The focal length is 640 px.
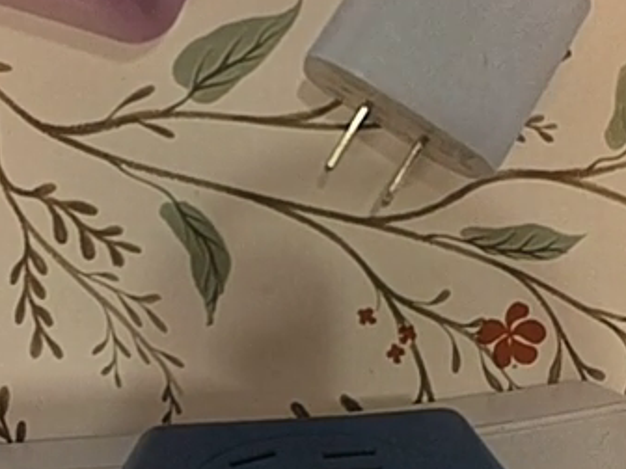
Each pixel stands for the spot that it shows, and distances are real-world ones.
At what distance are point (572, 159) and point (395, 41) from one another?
0.06 meters

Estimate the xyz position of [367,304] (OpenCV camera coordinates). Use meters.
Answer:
(0.012, 0.015, 0.136)

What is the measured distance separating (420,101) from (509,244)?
46 millimetres

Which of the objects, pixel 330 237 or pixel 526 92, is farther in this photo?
pixel 330 237

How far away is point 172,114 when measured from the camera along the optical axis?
0.439 ft

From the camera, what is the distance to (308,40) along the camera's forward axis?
135 millimetres

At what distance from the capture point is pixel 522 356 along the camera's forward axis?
13.8cm

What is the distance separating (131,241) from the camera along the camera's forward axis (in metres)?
0.13

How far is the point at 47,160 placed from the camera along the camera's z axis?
13.3 cm

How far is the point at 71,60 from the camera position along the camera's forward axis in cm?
13.3

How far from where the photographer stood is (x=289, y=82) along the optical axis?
0.443 feet

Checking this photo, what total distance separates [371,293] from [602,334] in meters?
0.06

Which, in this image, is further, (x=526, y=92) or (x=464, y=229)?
(x=464, y=229)

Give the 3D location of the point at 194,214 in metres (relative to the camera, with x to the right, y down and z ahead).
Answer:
(-0.025, -0.004, 0.134)

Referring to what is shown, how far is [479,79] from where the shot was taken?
11.0 cm

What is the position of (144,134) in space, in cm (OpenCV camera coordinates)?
(-3.6, -2.2, 13.4)

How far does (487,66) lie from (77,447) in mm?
113

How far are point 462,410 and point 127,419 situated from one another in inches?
2.90

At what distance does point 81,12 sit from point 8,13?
0.03 m

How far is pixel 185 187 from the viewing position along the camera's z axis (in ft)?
0.44
